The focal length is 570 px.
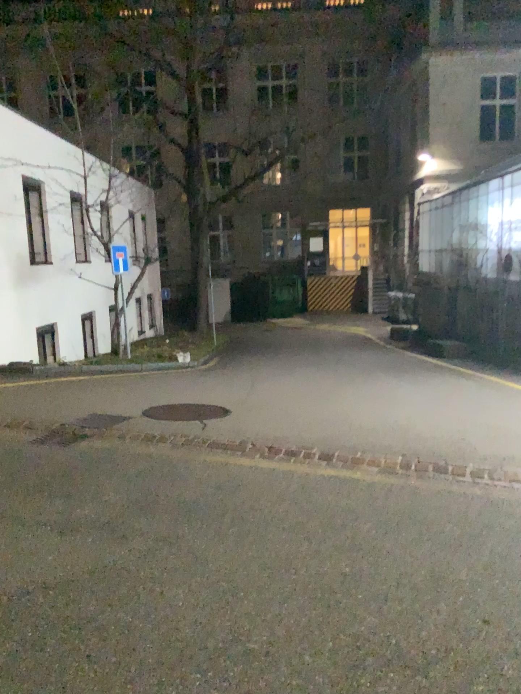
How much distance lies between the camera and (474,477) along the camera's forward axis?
4.29 m

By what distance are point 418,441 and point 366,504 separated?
1.29 m

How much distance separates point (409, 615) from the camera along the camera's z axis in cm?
266

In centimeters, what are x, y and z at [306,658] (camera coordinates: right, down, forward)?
(20, 133, 239)

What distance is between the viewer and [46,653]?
94.1 inches

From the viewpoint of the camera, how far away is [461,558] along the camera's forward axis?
125 inches

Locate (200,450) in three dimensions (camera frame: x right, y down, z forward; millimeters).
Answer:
(-507, 959, 4969)

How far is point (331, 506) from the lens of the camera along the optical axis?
3852 mm

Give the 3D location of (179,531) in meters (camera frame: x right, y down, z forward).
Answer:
(-0.49, 1.17, 3.48)

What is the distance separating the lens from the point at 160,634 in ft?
8.27

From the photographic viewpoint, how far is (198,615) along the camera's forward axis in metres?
2.65

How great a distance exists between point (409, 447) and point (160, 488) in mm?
2132

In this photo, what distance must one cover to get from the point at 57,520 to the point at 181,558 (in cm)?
96

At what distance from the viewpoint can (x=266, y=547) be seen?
10.8 ft

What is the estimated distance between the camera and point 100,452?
4859 millimetres

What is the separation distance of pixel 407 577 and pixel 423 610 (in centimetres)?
28
